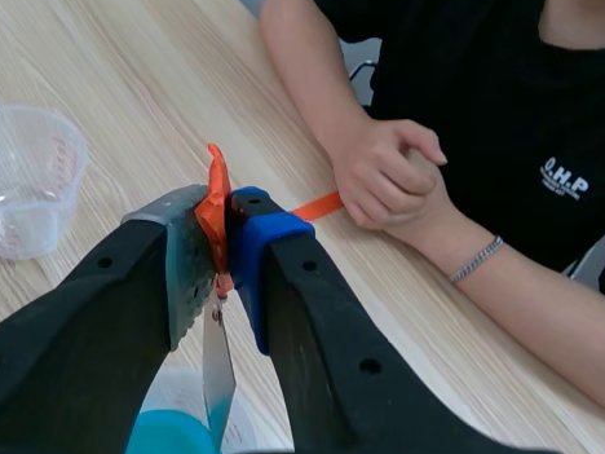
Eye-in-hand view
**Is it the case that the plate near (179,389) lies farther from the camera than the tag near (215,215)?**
Yes.

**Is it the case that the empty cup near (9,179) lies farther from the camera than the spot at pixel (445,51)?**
No.

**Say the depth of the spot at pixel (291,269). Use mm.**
It's roughly 90mm from the lens.

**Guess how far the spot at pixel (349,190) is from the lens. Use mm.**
I'd estimate 502mm.

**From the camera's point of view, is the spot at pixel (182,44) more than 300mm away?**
Yes.

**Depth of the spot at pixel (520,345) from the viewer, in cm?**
The spot at pixel (520,345) sits about 51.6cm away.

